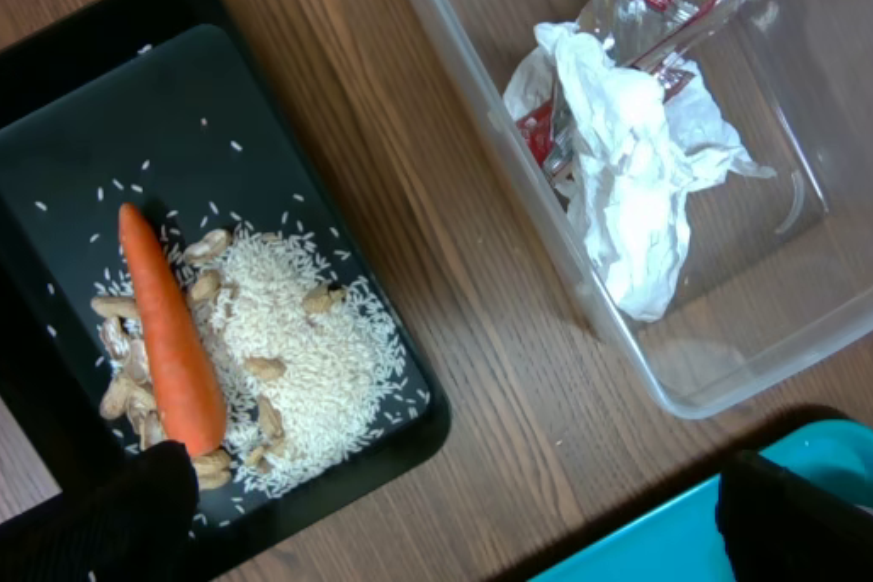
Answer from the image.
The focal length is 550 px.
If grasping right here misses the carrot, should the retry be further to the left or right in the camera view?
Answer: left
Going by the picture, should the carrot be shifted right or left to make it less off-centre?
Answer: right
